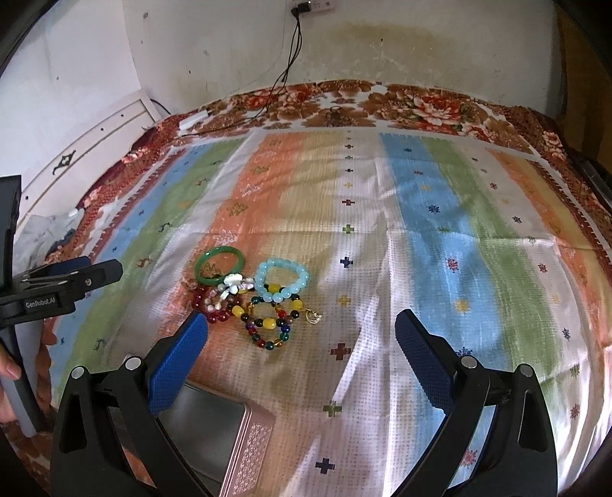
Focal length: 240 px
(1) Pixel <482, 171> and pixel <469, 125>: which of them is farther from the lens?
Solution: pixel <469, 125>
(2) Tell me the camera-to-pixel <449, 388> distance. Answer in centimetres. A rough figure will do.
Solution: approximately 6 centimeters
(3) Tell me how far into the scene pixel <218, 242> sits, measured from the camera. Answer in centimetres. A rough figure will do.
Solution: approximately 35 centimeters
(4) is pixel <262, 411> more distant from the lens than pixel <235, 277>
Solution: no
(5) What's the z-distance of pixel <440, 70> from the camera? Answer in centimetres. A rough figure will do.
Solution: approximately 60 centimeters
